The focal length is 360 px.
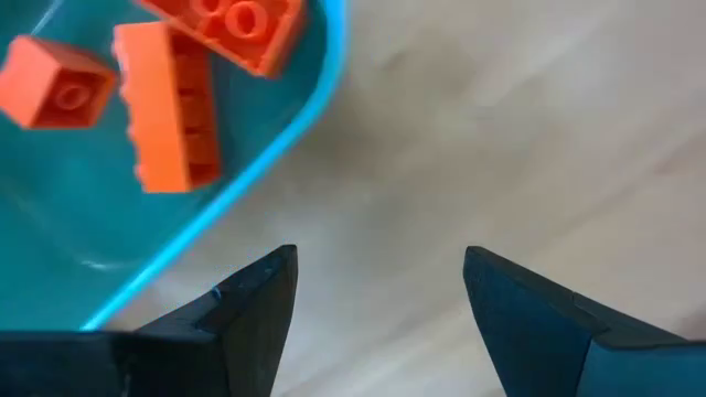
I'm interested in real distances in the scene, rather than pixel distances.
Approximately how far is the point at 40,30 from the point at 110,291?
0.445ft

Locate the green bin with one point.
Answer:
[320, 89]

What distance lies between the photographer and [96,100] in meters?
0.172

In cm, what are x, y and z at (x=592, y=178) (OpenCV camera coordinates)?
(10.9, -1.1, 16.3)

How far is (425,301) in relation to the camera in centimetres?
18.7

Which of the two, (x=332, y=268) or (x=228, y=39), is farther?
(x=332, y=268)

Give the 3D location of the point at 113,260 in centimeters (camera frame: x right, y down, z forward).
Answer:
(-13.6, 3.3, 19.9)

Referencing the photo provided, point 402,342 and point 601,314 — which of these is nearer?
point 601,314

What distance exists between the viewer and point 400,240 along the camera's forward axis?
7.12 inches

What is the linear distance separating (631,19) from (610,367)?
0.156 metres

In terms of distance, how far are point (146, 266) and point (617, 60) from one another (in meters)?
0.251

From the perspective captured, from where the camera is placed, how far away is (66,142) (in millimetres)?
184

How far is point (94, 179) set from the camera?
0.188m

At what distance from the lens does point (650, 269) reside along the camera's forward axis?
169mm

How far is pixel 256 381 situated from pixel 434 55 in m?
0.143

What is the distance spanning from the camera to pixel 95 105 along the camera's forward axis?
0.173 meters

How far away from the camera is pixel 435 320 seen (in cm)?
18.9
